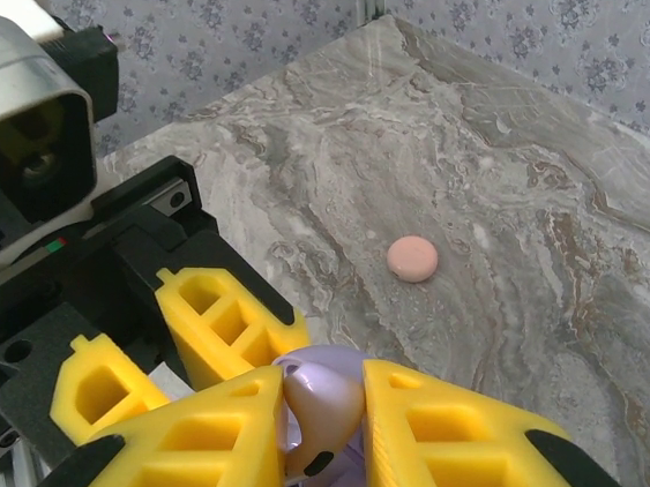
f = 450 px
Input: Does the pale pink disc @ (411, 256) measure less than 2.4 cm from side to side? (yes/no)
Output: No
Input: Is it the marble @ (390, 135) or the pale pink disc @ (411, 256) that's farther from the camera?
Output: marble
